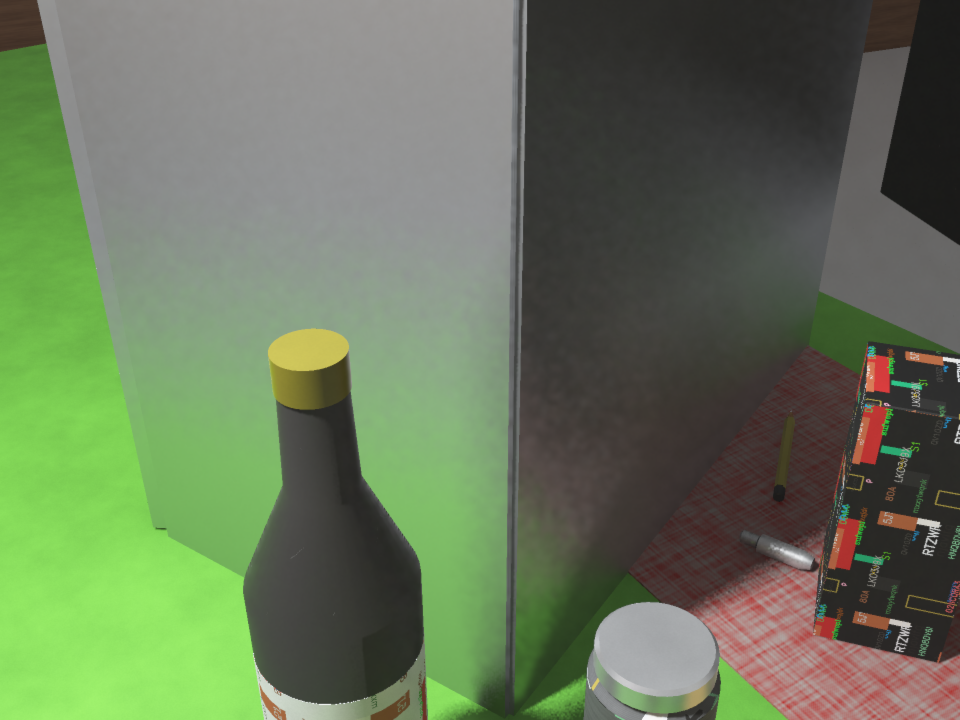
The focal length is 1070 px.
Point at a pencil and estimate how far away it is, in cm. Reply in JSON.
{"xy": [784, 458], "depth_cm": 81.8}
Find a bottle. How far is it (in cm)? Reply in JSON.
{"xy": [331, 560], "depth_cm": 42.4}
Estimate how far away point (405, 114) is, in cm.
46.2
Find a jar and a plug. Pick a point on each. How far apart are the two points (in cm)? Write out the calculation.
Jar: at (653, 666), depth ≈ 48.4 cm
Plug: at (778, 550), depth ≈ 72.7 cm
Difference in the image plane ≈ 12.4 cm
Depth difference = 72.7 − 48.4 = 24.3 cm
Distance = √(difference in the image plane² + depth difference²) = √(12.4² + 24.3²) = 27.3 cm
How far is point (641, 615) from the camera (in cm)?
51.1
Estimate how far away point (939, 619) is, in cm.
64.0
